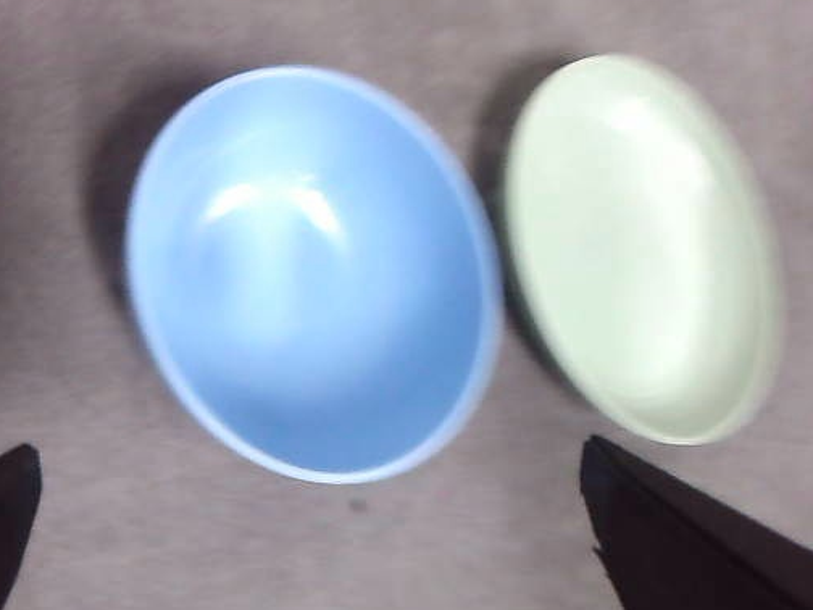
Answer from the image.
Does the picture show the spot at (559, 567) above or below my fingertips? Below.
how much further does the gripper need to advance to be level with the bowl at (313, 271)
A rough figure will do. 17 cm.
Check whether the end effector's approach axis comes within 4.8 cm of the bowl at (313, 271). Yep.
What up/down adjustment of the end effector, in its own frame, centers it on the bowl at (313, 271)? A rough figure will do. Down by 3 cm.
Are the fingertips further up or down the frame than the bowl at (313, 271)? Down.
